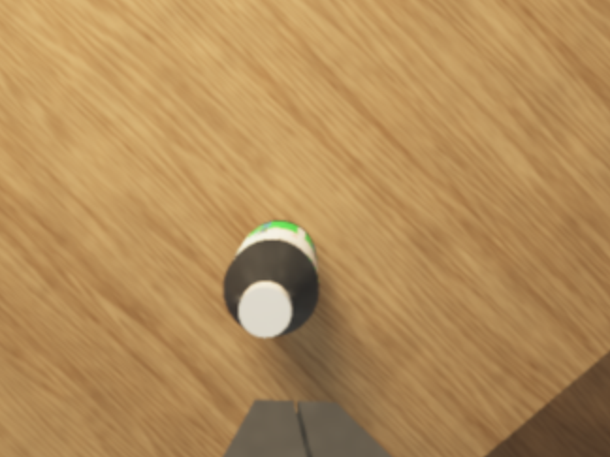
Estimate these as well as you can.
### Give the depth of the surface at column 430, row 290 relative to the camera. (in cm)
57.5 cm.

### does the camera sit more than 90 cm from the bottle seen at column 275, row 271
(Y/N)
N.

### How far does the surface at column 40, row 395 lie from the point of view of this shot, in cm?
58.8 cm.

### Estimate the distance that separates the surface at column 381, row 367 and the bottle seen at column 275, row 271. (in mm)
217 mm.

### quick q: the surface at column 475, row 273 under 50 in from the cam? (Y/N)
Y.

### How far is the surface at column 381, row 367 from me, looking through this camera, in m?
0.584 m.

